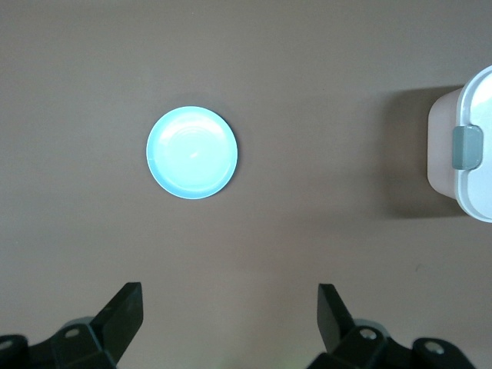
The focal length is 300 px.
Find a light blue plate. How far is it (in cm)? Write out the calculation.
Pixel: (192, 146)
Opposite edges: (191, 106), (191, 198)
Apparent size = 198 - 106 = 92 px
Real size: about 18.5 cm
Depth = focal length * real size / apparent size = 300 * 18.5 / 92 = 60.3 cm
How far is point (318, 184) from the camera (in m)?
0.610
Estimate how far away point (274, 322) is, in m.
0.659
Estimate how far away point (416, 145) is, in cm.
58.9
